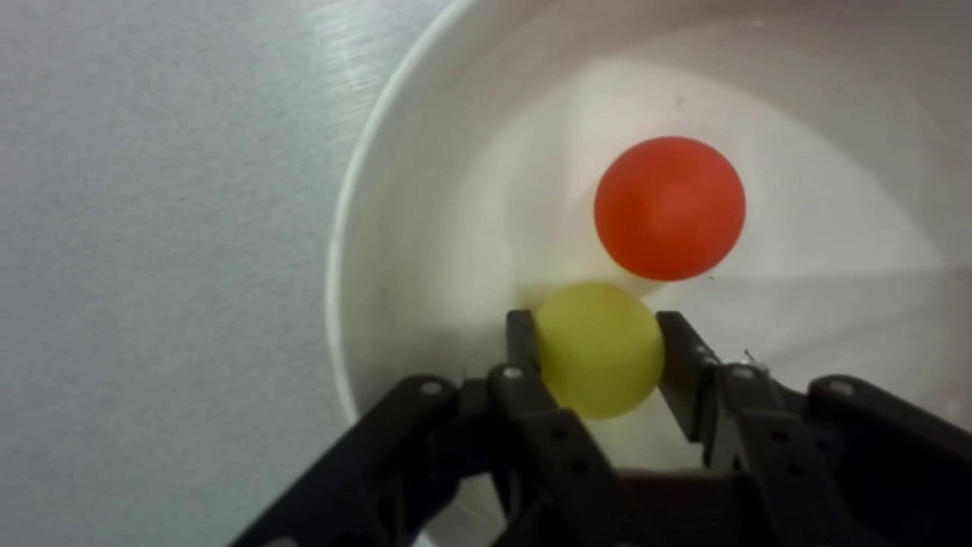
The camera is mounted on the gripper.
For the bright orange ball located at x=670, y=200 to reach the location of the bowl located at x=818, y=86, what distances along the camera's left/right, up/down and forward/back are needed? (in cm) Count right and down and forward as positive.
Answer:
4.2, -3.2, 0.5
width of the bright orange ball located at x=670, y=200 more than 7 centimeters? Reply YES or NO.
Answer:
NO
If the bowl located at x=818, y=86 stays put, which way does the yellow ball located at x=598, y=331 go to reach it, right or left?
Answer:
right
